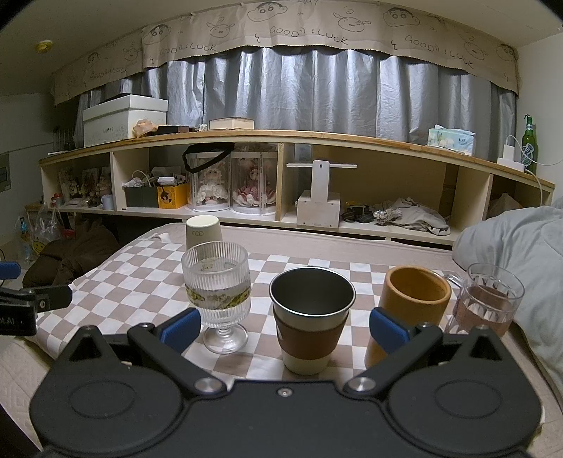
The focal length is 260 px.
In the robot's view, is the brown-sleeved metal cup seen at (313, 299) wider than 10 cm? No.
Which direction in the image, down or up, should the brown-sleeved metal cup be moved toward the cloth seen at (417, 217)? up
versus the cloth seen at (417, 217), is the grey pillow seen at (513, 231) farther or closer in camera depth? closer
